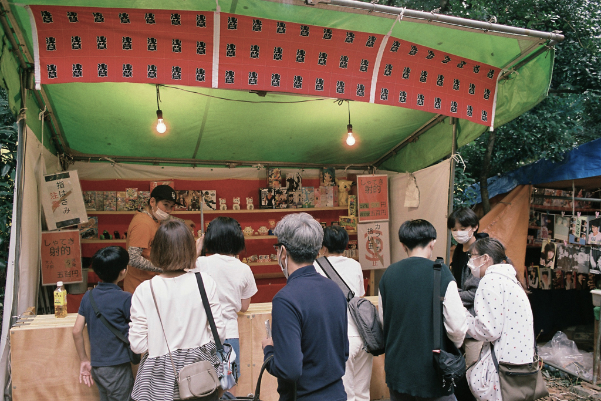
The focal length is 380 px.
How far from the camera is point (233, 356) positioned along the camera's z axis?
81.5 inches

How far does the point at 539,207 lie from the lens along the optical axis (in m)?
4.88

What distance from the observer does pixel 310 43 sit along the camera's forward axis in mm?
2980

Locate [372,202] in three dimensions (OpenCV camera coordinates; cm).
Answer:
(103, 3, 548)

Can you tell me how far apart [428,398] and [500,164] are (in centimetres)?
486

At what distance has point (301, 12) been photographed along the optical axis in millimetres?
2781

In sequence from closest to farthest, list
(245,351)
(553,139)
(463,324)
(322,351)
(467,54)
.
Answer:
(322,351) → (463,324) → (245,351) → (467,54) → (553,139)

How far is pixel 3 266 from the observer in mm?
3652

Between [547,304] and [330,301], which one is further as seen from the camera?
[547,304]

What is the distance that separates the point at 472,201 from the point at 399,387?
4372 mm

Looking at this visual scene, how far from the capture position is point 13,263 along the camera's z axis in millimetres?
2627

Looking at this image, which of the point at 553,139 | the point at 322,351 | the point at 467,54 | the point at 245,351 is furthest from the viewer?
the point at 553,139

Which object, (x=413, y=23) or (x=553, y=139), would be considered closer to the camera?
(x=413, y=23)

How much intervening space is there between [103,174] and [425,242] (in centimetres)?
421

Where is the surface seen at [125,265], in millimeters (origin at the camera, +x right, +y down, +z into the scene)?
(-1093, 408, 2391)

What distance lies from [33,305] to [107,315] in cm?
128

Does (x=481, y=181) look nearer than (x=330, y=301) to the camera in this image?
No

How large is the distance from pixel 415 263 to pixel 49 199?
10.8 ft

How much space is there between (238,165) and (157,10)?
9.35ft

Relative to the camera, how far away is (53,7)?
245 cm

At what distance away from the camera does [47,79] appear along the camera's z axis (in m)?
2.53

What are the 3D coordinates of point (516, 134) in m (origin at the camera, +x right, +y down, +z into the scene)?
(3.05, -0.93, 5.40)

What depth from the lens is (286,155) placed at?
17.3 feet
